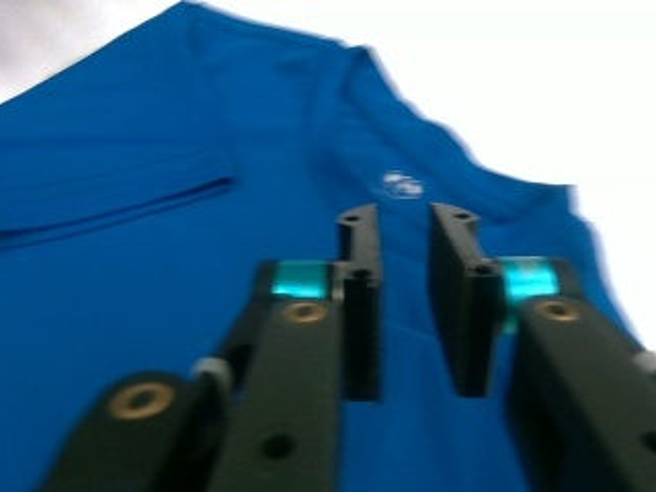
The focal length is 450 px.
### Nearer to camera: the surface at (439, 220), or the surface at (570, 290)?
surface at (570, 290)

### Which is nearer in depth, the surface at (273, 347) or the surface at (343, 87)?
surface at (273, 347)

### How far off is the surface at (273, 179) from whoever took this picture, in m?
0.201

